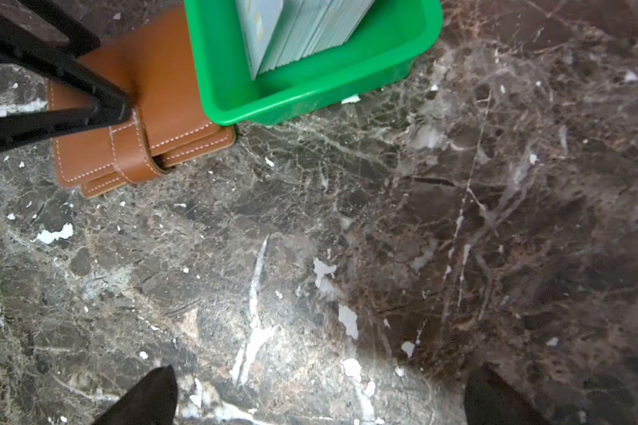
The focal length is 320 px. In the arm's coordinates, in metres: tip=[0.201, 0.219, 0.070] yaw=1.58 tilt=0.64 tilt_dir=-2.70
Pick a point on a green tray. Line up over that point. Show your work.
Green tray: at (297, 89)
Going straight down, the gripper lands at: (352, 330)
Gap right in the picture ≈ -0.011 m
Gap up in the picture ≈ 0.093 m
Picture right, in the arm's axes = (cos(yaw), sin(yaw)) = (cos(1.58), sin(1.58)) = (-0.009, 1.000)
Picture up, in the arm's axes = (-sin(yaw), cos(yaw)) = (-1.000, -0.009)
Move = gap right · picture right + gap up · picture up = -0.011 · (-0.009, 1.000) + 0.093 · (-1.000, -0.009) = (-0.093, -0.012) m
Goal = tip + move = (0.201, 0.219) + (-0.093, -0.012) = (0.108, 0.207) m
Distance to move = √((-0.093)² + (-0.012)²) = 0.094 m
Lined up to begin with (within 0.02 m)? 0.094 ≥ 0.02, so no
